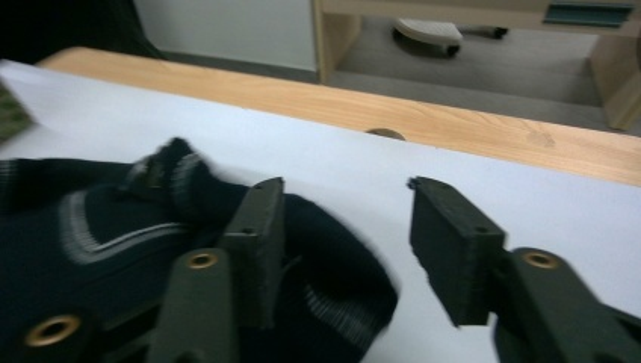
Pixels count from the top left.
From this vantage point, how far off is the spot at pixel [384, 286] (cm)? Approximately 12.7 cm.
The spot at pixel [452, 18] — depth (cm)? Approximately 117.0 cm.
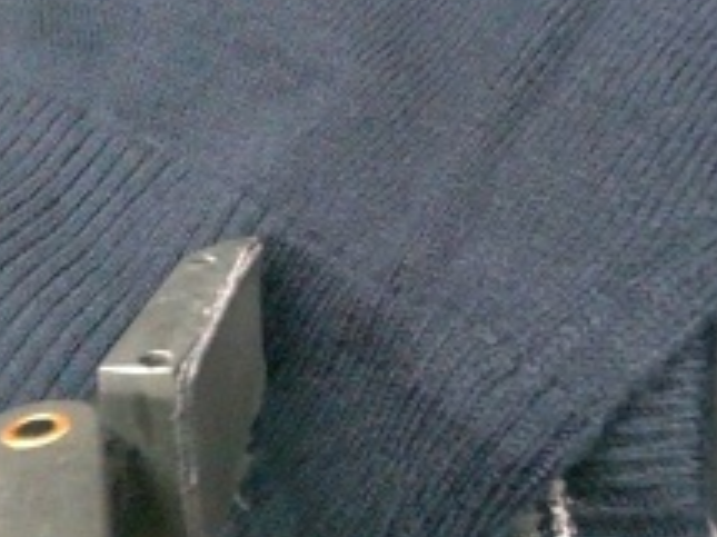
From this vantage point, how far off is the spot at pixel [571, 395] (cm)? Approximately 7.9 cm.
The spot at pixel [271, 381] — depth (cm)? Approximately 9.5 cm.
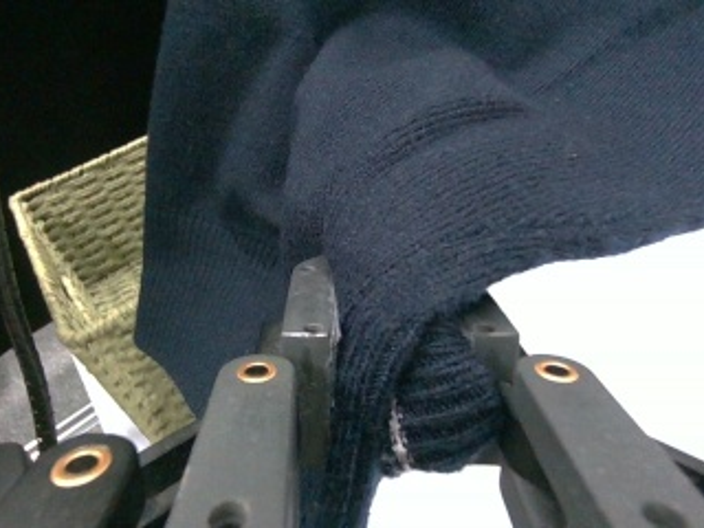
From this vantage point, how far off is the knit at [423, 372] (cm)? Approximately 7.6 cm.
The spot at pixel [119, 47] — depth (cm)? Approximately 105.0 cm.
